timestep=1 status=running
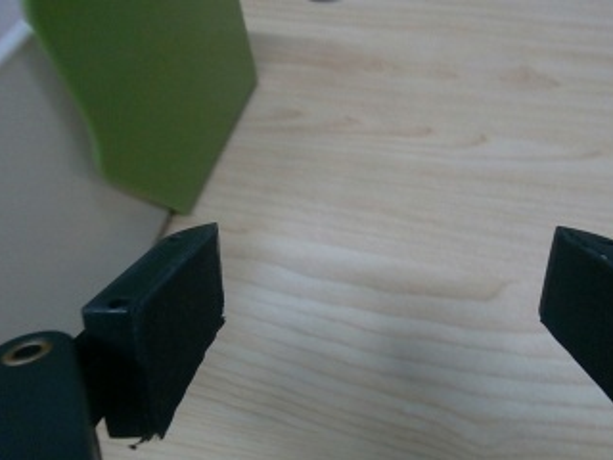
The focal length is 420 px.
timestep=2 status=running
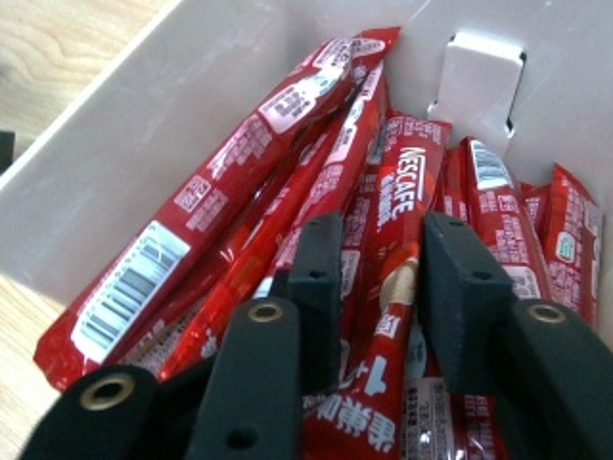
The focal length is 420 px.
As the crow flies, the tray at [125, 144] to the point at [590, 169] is 153 mm.
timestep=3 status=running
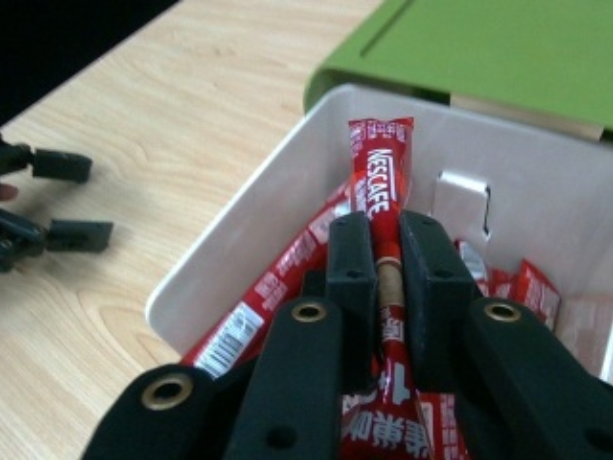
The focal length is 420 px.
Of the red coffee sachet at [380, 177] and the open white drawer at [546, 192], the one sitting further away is the open white drawer.
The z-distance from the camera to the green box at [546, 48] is 162 mm.
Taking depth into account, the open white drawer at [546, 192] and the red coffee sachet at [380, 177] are 79 mm apart.
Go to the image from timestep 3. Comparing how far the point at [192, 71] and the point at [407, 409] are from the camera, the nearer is the point at [407, 409].
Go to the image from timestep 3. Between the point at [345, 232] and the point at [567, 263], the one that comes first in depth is the point at [345, 232].
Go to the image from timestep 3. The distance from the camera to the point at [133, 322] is 279 mm.
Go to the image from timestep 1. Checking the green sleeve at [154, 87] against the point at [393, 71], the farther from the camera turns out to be the point at [393, 71].
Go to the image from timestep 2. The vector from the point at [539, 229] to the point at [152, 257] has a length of 121 mm.
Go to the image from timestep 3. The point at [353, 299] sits 77 mm from the camera.
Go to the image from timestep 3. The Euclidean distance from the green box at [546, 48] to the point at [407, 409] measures 160 mm.
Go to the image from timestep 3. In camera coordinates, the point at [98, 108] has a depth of 445 mm.
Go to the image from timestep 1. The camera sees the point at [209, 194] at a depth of 242 mm.
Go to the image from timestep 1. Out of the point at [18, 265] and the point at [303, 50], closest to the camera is the point at [18, 265].
